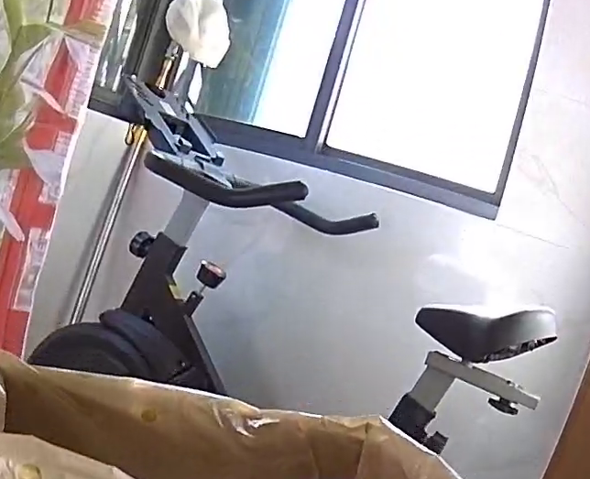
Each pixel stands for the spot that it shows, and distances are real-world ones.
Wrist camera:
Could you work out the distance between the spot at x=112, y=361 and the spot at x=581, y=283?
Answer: 0.95 meters or so.
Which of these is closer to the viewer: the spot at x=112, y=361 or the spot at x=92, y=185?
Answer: It looks like the spot at x=112, y=361 is nearer.
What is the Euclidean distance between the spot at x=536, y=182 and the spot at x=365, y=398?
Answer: My estimate is 0.58 meters.
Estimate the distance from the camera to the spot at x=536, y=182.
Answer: Close to 1.35 meters.
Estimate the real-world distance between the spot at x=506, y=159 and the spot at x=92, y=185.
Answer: My estimate is 0.98 meters.
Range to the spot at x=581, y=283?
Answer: 1.27 meters or so.
